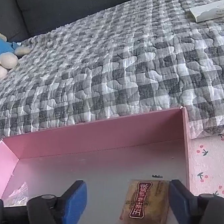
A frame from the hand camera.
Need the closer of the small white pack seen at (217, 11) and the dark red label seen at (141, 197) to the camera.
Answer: dark red label
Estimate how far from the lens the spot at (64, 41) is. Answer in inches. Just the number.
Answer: 23.2
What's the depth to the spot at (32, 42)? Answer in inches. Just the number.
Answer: 28.6
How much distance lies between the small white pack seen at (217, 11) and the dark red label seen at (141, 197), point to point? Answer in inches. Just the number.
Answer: 10.5
